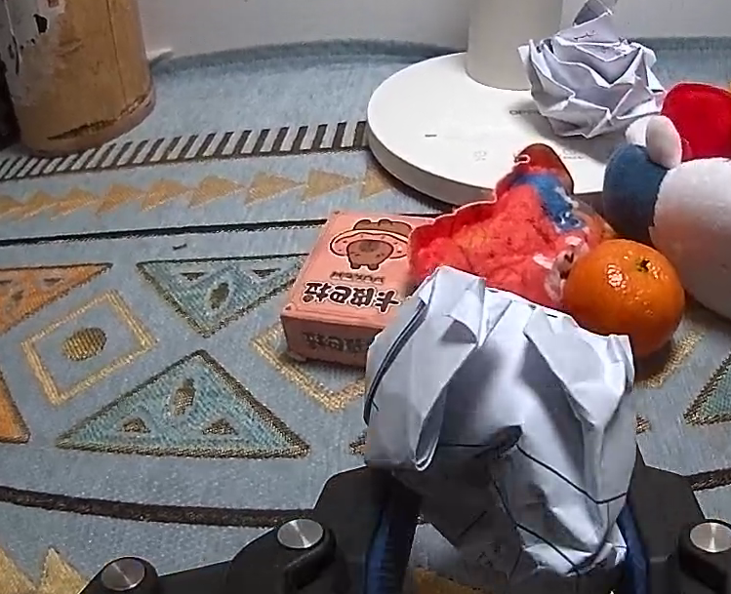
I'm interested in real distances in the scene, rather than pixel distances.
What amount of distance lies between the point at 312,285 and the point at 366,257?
21mm

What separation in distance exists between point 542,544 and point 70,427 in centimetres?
15.8

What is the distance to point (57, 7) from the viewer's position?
0.858ft

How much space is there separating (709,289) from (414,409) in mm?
143

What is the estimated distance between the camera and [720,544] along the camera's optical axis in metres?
0.077

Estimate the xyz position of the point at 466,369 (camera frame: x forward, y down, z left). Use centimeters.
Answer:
(9.2, 1.1, -1.5)

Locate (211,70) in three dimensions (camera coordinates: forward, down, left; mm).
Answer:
(374, -147, 108)

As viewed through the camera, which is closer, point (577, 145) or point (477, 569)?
point (477, 569)

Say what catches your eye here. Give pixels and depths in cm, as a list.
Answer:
- white lamp stand (520, 8): 26.2 cm
- blue patterned woven mat (22, 398): 19.0 cm
- cylindrical bamboo pen holder (71, 37): 27.6 cm

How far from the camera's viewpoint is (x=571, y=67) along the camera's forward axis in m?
0.230

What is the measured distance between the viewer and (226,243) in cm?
24.3

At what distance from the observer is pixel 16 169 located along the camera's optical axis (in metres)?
0.316

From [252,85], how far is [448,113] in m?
0.147

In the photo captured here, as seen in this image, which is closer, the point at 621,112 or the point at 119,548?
the point at 119,548

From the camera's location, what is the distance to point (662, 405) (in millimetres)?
165

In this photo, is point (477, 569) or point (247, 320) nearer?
point (477, 569)

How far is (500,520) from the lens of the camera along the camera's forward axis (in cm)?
9.2

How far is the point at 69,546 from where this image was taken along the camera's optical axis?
0.149m
